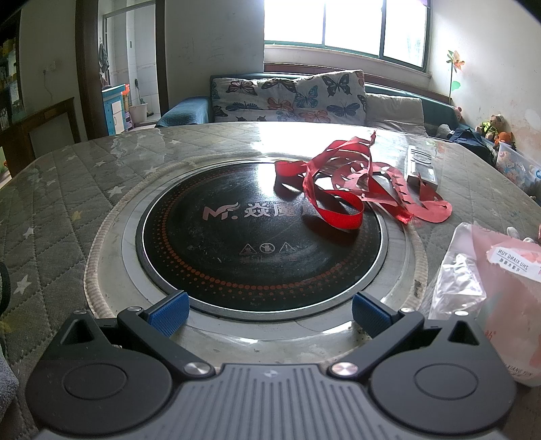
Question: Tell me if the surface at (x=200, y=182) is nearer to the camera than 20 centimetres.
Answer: No

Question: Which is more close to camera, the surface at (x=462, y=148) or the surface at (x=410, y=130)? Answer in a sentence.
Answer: In this photo, of the surface at (x=462, y=148) and the surface at (x=410, y=130), the one closer to the camera is the surface at (x=462, y=148).

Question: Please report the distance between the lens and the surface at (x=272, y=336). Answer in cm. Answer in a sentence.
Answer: The z-distance from the camera to the surface at (x=272, y=336) is 13.8 centimetres.

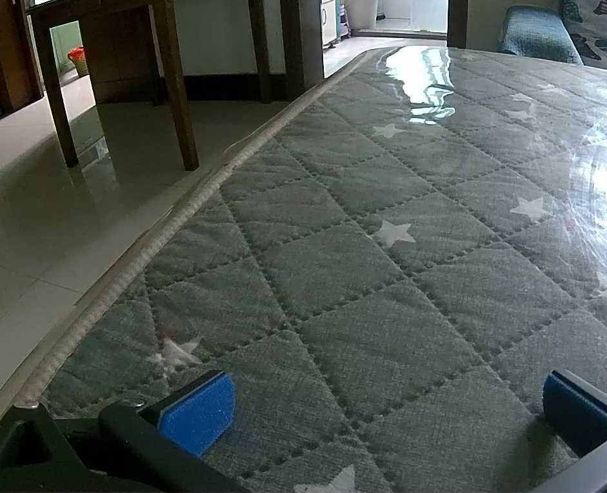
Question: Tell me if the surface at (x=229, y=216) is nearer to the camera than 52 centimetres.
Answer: Yes

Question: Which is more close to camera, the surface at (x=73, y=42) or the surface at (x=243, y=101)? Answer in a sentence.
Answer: In this photo, of the surface at (x=73, y=42) and the surface at (x=243, y=101), the one closer to the camera is the surface at (x=243, y=101).

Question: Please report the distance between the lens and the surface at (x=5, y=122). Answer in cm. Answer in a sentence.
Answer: The z-distance from the camera to the surface at (x=5, y=122) is 305.9 centimetres.

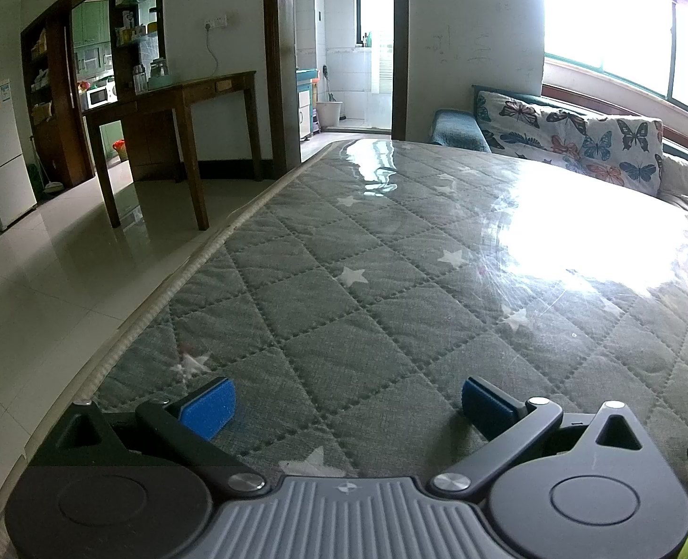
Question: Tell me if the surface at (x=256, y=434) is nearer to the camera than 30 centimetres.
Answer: Yes

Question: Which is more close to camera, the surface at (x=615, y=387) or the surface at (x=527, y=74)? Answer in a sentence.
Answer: In this photo, of the surface at (x=615, y=387) and the surface at (x=527, y=74), the one closer to the camera is the surface at (x=615, y=387).

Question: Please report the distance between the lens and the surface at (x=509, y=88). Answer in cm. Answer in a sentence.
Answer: The z-distance from the camera to the surface at (x=509, y=88) is 159.0 centimetres.

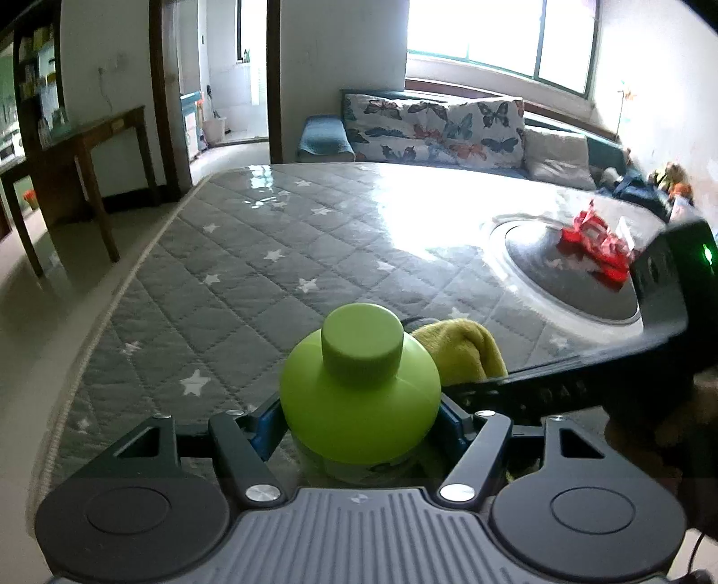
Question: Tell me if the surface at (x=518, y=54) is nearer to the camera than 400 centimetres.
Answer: Yes

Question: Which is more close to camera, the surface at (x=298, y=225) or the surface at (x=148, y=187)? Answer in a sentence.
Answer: In this photo, of the surface at (x=298, y=225) and the surface at (x=148, y=187), the one closer to the camera is the surface at (x=298, y=225).

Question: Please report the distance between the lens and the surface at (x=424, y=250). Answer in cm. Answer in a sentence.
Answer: The z-distance from the camera to the surface at (x=424, y=250) is 38.5 centimetres.

